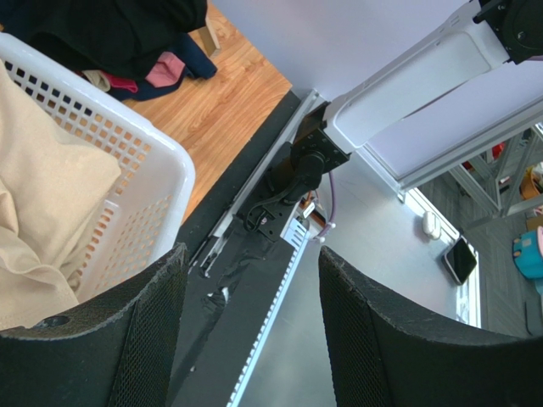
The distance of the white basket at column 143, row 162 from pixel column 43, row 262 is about 137 mm.
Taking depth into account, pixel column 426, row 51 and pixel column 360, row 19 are 356 mm apart.
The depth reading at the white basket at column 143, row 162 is 370 mm.
